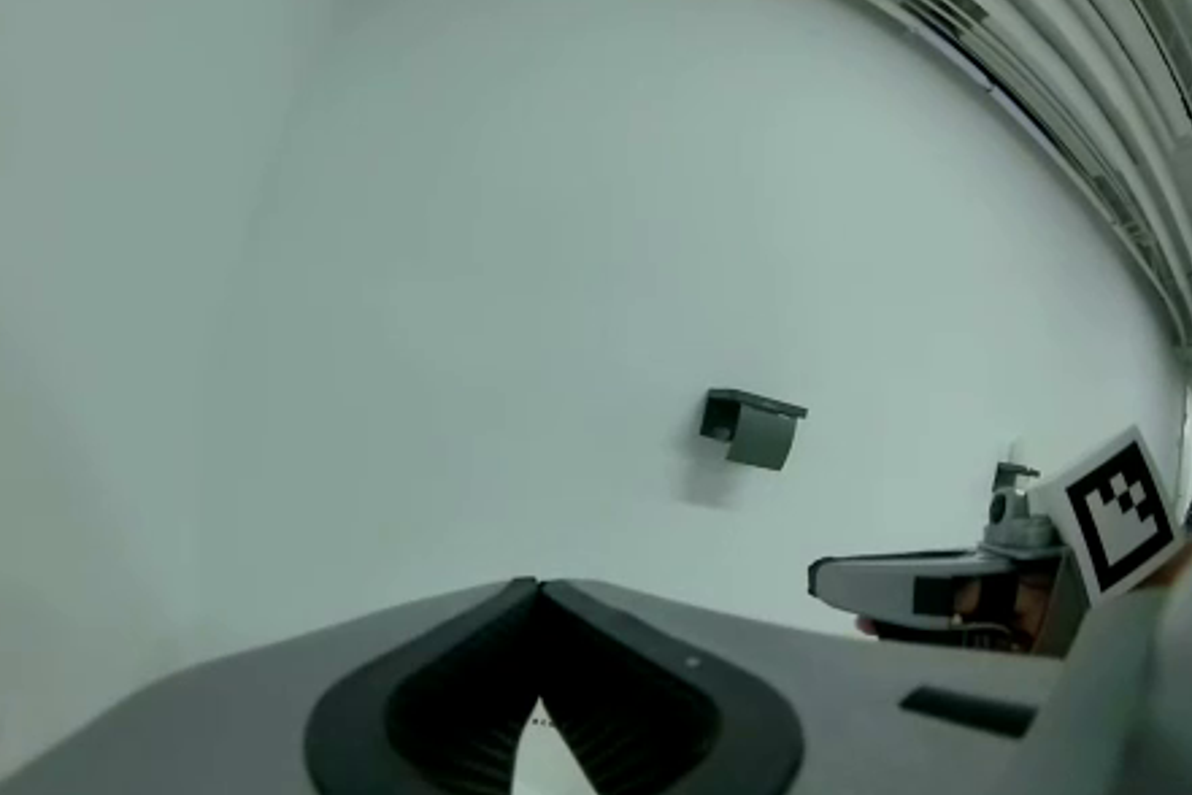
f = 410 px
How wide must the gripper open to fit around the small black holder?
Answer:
18.7 cm
